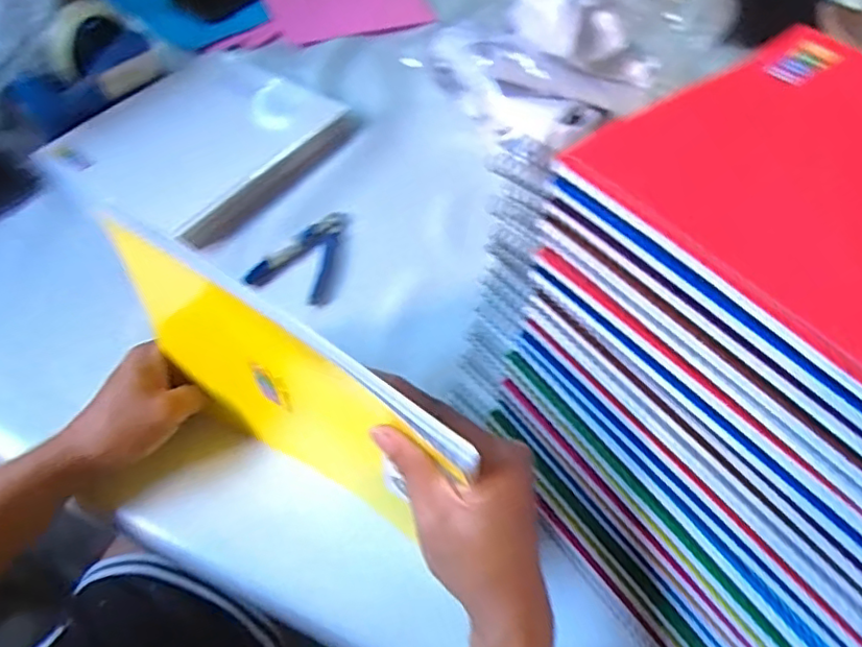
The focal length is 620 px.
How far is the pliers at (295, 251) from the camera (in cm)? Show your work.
Opposite edges: (340, 212), (311, 305)
Real span across the line of sight: about 9.3 cm
Span in the image = sqrt((340 - 311)^2 + (305 - 212)^2) = 97 px
Depth = focal length * real span / span in the image = 620 * 9.3 / 97 = 59.4 cm
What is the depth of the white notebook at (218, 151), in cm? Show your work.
Opposite edges: (41, 153), (357, 123)
Real span across the line of sight: about 33.5 cm
Span in the image = sqrt((357 - 41)^2 + (153 - 123)^2) = 317 px
Depth = focal length * real span / span in the image = 620 * 33.5 / 317 = 65.5 cm
